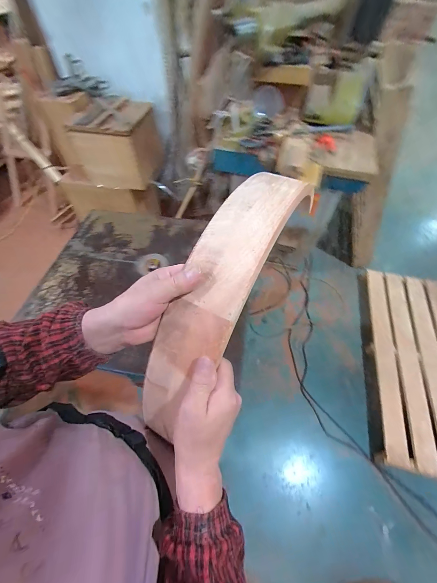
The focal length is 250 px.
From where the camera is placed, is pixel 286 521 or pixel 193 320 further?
pixel 286 521

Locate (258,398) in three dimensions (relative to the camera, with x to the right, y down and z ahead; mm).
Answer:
(227, 615, 1424)

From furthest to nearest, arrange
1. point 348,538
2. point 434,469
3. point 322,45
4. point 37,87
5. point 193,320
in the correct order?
point 37,87
point 322,45
point 434,469
point 348,538
point 193,320

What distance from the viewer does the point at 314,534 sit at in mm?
998

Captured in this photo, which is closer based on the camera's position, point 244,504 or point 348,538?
point 348,538

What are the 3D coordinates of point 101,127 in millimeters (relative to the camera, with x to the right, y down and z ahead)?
(-592, -831, 1257)

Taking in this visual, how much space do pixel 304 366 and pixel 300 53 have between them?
68.16 inches

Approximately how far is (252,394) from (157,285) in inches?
52.08

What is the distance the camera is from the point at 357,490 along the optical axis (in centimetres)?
107.4

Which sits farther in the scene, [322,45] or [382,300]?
[382,300]

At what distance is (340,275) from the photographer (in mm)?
1762

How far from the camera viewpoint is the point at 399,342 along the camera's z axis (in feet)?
4.780

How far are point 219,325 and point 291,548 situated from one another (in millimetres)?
1230

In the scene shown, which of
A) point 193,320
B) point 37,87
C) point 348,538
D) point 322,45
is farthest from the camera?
point 37,87

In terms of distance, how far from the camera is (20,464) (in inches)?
8.33

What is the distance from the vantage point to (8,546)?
15.2 cm

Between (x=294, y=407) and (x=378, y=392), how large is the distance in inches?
17.21

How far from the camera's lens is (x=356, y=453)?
116.7 centimetres

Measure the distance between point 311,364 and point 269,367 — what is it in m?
0.255

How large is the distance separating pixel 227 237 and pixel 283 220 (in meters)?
0.078

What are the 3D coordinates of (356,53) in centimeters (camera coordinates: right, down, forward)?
(72.3, -124.4, 129.9)

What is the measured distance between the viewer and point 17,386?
0.319m

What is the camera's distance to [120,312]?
293mm
